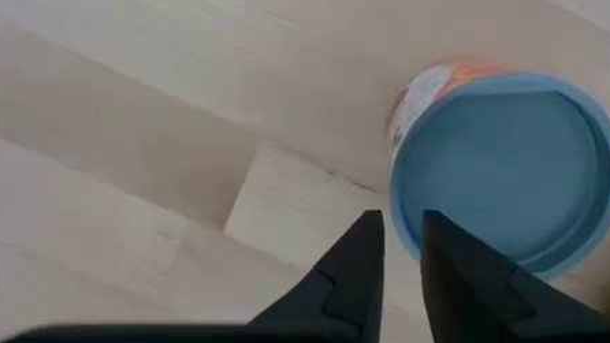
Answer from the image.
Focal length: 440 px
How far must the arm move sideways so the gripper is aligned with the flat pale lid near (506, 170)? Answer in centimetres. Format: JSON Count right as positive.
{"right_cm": 3.0}

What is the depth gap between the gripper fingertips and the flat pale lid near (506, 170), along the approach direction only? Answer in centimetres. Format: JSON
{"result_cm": 1.9}

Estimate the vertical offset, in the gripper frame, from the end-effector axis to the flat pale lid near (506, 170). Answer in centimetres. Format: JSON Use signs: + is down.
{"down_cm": -0.8}

